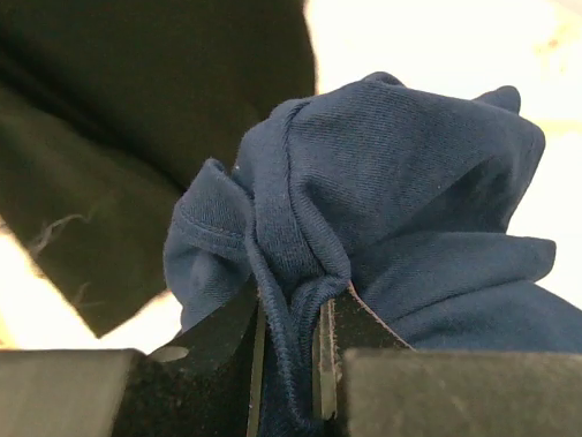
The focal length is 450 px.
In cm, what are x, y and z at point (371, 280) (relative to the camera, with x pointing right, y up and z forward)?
(2.6, -2.0, 14.5)

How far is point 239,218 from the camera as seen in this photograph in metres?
0.133

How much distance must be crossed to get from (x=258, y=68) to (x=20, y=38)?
0.236 metres

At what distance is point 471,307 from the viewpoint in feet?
0.475

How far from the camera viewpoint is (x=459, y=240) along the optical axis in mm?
157

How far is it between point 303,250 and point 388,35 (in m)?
0.568

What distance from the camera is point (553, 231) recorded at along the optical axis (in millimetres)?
460

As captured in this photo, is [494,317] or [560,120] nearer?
[494,317]

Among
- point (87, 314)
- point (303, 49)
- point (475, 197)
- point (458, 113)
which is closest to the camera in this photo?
point (458, 113)

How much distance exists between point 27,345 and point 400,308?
21.31 inches

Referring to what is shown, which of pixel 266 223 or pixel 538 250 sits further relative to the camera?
pixel 538 250

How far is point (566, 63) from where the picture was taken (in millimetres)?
529

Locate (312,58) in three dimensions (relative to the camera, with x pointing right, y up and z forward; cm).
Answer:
(2.3, 16.7, 46.8)

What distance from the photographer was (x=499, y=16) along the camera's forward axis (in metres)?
0.576

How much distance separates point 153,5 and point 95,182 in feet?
0.397

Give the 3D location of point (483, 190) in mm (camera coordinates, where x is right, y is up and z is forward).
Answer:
(71, 10, 162)

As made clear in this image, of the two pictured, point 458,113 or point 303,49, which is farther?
point 303,49

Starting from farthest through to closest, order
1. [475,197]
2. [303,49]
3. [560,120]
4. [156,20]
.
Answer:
1. [560,120]
2. [303,49]
3. [156,20]
4. [475,197]

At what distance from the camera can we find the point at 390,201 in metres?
0.131

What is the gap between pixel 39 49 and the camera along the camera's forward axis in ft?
0.779

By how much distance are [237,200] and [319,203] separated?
0.025m

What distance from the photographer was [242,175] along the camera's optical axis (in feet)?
0.448

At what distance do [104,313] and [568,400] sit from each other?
35.9 cm
